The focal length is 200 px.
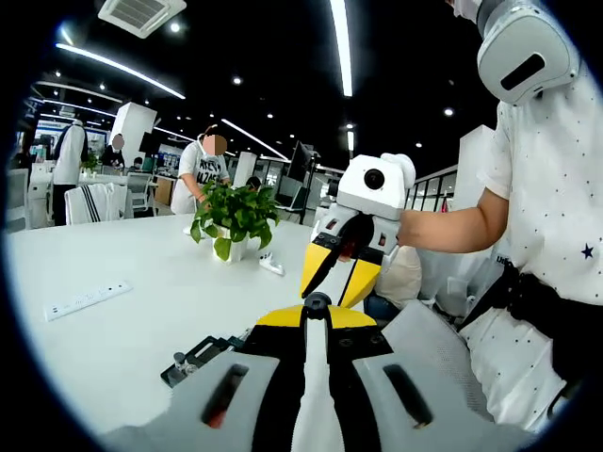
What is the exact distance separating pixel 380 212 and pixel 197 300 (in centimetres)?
45.9

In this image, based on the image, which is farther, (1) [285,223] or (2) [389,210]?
(1) [285,223]

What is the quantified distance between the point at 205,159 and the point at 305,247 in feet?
3.47

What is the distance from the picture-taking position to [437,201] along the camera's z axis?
3636 millimetres

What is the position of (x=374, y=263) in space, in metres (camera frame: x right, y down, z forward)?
(0.051, 0.034, 0.152)

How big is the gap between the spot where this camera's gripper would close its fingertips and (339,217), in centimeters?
11.9

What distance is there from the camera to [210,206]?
664mm

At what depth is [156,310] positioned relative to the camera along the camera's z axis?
12.16 inches

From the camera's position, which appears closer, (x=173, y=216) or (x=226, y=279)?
(x=226, y=279)

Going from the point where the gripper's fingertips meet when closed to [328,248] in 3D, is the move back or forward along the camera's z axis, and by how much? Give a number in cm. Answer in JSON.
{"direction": "forward", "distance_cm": 5.0}

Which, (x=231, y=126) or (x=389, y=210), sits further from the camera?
(x=231, y=126)

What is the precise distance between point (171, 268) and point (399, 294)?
1189 mm

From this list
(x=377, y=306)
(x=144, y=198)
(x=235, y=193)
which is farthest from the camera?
(x=144, y=198)

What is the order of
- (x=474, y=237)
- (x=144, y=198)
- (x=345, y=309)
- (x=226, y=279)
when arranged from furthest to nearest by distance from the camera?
(x=144, y=198), (x=226, y=279), (x=474, y=237), (x=345, y=309)

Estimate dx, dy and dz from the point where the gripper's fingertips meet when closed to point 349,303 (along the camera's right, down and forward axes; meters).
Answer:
(0.022, -0.003, 0.009)

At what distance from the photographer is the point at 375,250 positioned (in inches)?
6.59

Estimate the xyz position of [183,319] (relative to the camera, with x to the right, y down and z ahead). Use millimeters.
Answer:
(-275, 212, 324)

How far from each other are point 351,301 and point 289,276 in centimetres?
61.9

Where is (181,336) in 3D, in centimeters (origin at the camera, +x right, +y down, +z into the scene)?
(-25.2, 22.4, 27.6)

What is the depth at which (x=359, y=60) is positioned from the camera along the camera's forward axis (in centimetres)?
190.3

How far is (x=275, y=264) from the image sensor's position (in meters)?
0.72

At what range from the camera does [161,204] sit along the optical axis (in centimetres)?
347.1

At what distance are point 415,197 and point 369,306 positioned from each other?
4824mm

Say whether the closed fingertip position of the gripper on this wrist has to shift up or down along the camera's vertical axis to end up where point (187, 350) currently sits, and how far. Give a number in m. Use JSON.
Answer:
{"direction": "down", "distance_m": 0.176}

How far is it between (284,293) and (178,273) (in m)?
0.34

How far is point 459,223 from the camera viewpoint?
0.28m

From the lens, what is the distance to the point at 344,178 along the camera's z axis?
0.729 feet
